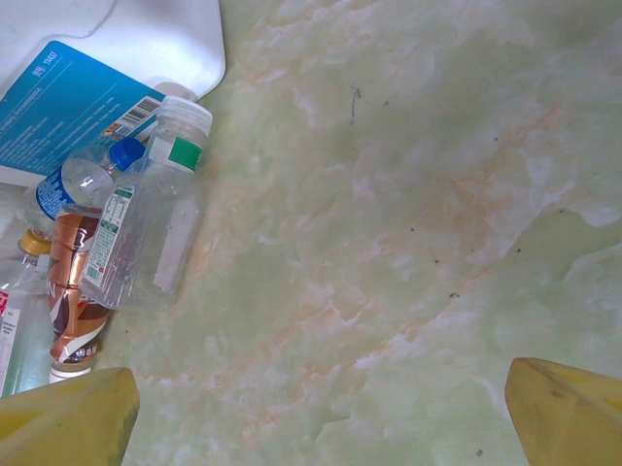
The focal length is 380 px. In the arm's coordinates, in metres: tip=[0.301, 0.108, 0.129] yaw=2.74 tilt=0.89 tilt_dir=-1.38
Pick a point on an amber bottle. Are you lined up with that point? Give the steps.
Amber bottle: at (73, 291)
Where the gripper would land if it went straight down: (454, 357)
Gap right in the image ≈ -0.286 m
Gap up in the image ≈ 0.050 m
Image right, in the arm's axes = (cos(yaw), sin(yaw)) = (cos(2.74), sin(2.74)) = (-0.920, 0.391)
Image up, in the arm's axes = (-sin(yaw), cos(yaw)) = (-0.391, -0.920)
Move = gap right · image right + gap up · image up = -0.286 · (-0.920, 0.391) + 0.050 · (-0.391, -0.920) = (0.244, -0.158) m
New position = tip + move = (0.301, 0.108) + (0.244, -0.158) = (0.545, -0.050) m
Length of the move = √(0.244² + (-0.158)²) = 0.291 m
Lined up (within 0.02 m)? 0.291 ≥ 0.02, so no
